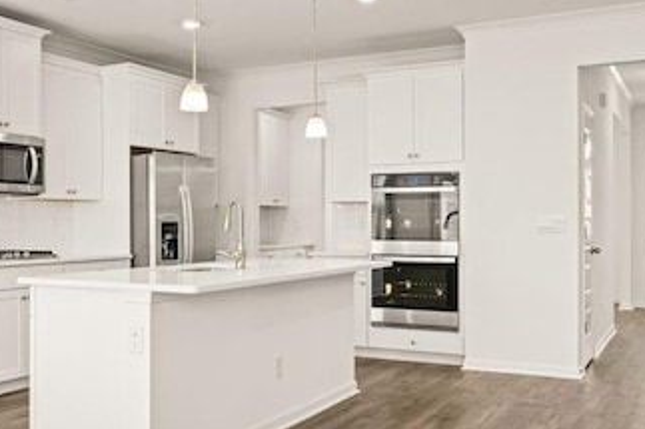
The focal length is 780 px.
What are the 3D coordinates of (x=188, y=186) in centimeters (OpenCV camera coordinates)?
(-122, -25, 705)

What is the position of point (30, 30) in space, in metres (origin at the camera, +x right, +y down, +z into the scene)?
(-2.14, -1.35, 5.62)

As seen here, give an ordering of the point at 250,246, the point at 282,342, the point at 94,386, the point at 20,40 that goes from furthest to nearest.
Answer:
the point at 250,246, the point at 20,40, the point at 282,342, the point at 94,386

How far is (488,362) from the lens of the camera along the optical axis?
20.5ft

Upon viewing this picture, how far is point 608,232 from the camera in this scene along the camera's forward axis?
8769mm

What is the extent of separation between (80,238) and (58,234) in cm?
22

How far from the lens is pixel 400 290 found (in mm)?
6680

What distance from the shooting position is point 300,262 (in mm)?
4894

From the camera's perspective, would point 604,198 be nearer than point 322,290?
No

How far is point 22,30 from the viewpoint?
18.3ft

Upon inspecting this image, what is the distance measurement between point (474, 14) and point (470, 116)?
819 mm

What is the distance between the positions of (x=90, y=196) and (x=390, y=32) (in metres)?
2.81

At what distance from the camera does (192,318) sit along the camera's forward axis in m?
3.60

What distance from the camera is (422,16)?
596 centimetres

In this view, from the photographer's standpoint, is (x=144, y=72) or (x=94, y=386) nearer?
(x=94, y=386)

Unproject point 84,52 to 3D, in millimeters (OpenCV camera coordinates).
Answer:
(-2077, -1411, 6717)

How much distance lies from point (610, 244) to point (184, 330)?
21.2 ft

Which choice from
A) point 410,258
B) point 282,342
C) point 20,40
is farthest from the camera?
point 410,258

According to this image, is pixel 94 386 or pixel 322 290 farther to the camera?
pixel 322 290

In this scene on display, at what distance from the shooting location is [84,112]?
635 cm

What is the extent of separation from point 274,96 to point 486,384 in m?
3.59

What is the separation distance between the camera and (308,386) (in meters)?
4.71

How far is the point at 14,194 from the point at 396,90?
10.5ft
